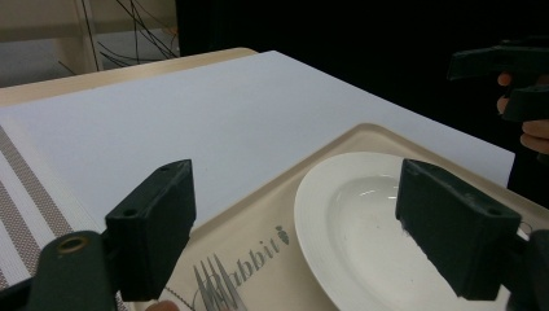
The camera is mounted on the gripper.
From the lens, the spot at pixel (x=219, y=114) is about 40.0 cm away.
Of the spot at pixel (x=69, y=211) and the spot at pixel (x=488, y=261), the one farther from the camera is the spot at pixel (x=69, y=211).
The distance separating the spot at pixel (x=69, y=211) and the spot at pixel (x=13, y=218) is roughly 3.8 cm.
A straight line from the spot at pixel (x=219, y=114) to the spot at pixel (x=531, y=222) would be 40.3 cm long.
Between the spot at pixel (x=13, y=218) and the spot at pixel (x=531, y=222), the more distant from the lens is the spot at pixel (x=531, y=222).
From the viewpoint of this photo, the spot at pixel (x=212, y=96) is 44.0 cm away.
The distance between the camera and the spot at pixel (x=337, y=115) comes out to 45.7 cm.
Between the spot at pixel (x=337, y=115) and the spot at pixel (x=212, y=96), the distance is 20.1 cm.
